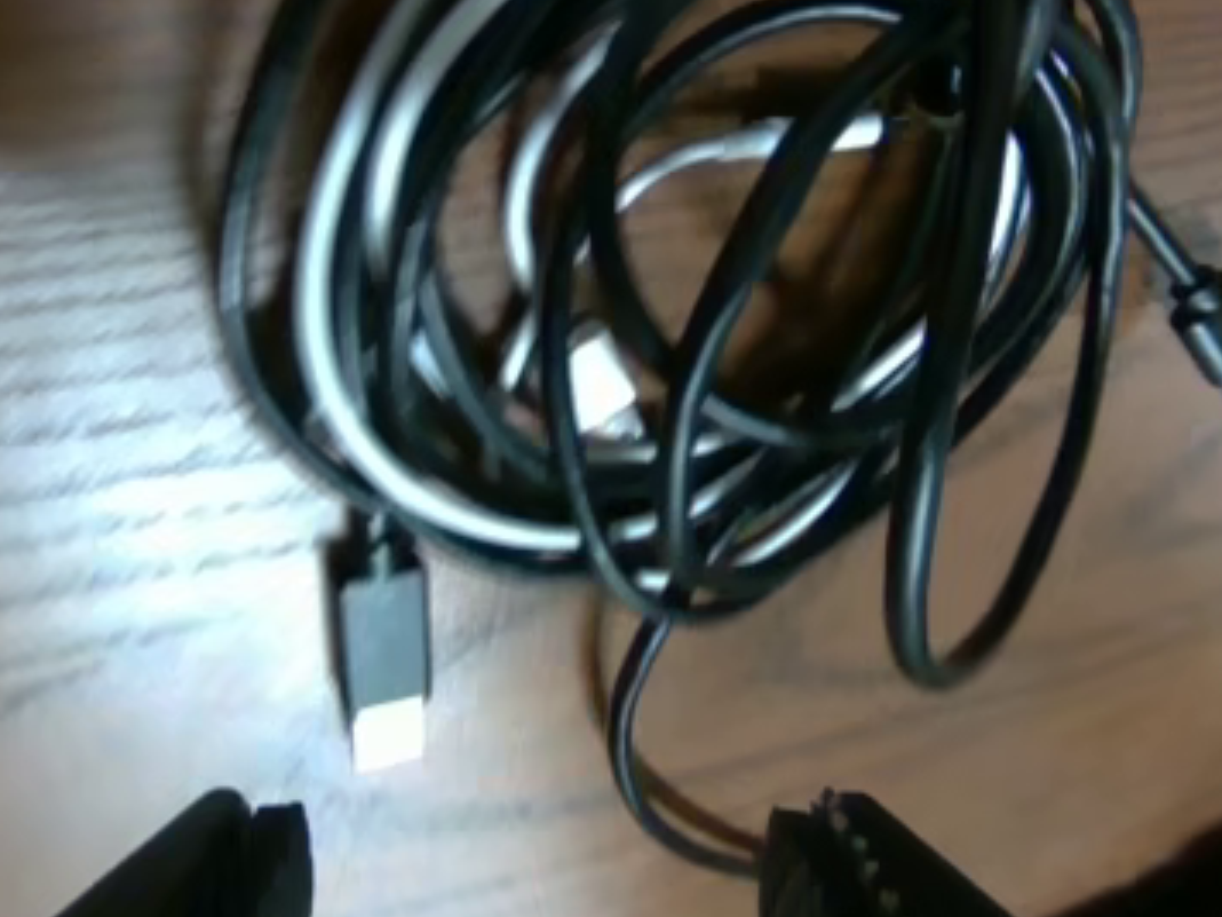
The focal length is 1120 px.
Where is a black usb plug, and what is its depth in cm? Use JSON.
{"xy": [382, 643], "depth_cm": 17.5}
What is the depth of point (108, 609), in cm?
15.9
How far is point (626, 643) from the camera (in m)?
0.205
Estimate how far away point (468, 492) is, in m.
0.155
